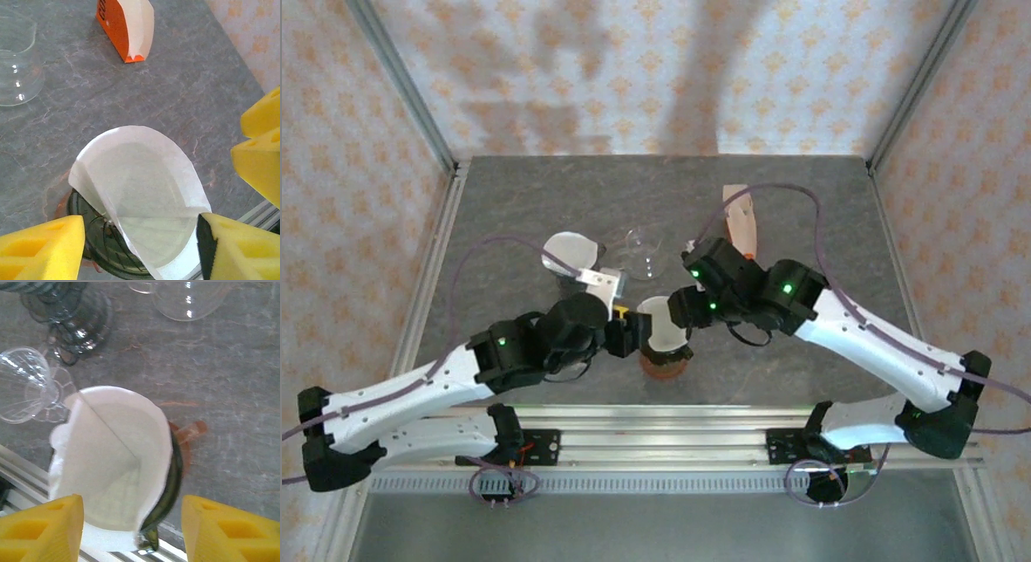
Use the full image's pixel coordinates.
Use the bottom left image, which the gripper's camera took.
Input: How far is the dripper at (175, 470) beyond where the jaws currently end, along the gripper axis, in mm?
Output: About 61 mm along the axis.
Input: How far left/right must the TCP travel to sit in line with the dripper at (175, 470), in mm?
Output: About 30 mm to the right.
